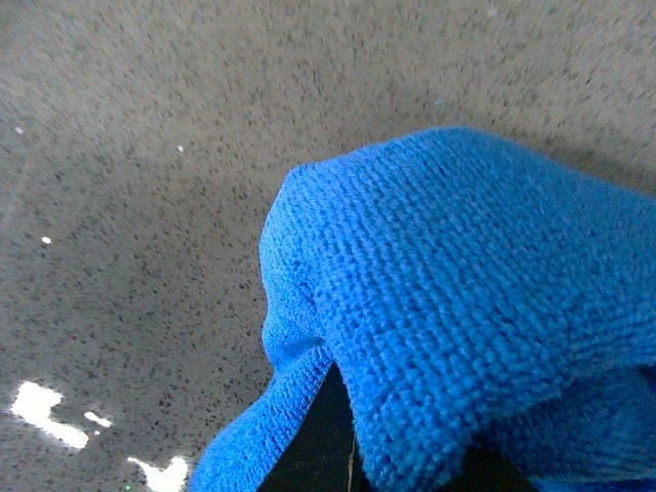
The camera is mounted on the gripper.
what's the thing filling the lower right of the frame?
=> It's a crumpled blue cloth that looks like a microfibre towel.
How far away from the viewer does pixel (265, 104) sit?
=> approximately 0.224 meters
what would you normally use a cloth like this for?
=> A cloth like this is normally used for wiping, cleaning or drying things.
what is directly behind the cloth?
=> The cloth is in front of a speckled grey-brown surface.
